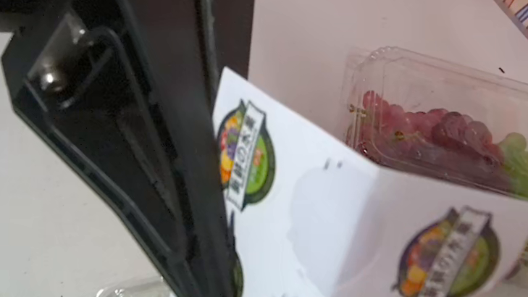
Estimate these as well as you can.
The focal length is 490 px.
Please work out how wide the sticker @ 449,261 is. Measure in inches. Around 0.8 inches.
